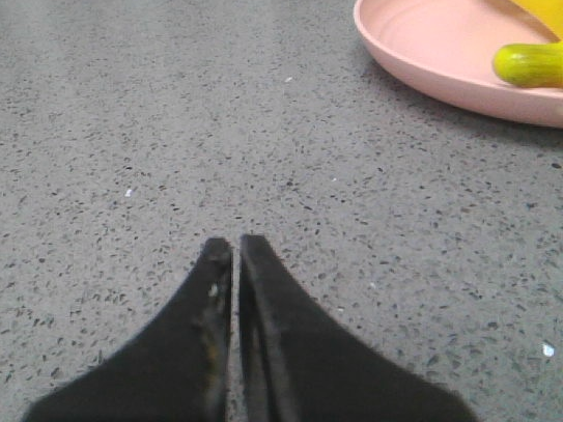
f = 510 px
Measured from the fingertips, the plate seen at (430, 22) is 267 mm away.
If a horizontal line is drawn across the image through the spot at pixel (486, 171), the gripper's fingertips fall below it.
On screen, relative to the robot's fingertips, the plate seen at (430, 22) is higher.
